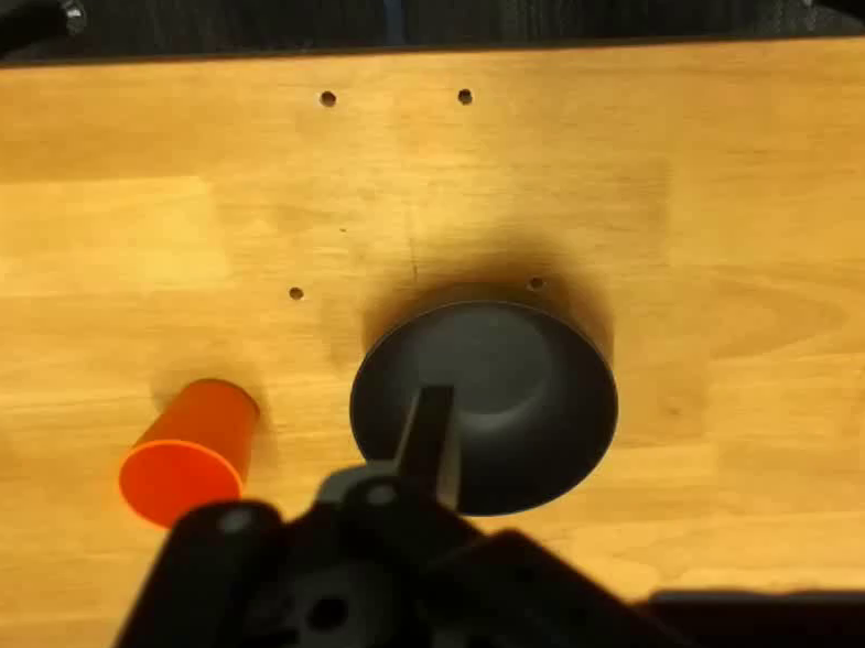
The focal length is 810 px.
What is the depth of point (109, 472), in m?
0.606
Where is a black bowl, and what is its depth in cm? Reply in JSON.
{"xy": [497, 349], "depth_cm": 56.0}
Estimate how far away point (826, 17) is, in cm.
131.2
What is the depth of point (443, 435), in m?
0.135
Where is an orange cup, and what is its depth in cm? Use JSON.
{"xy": [184, 471], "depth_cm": 54.6}
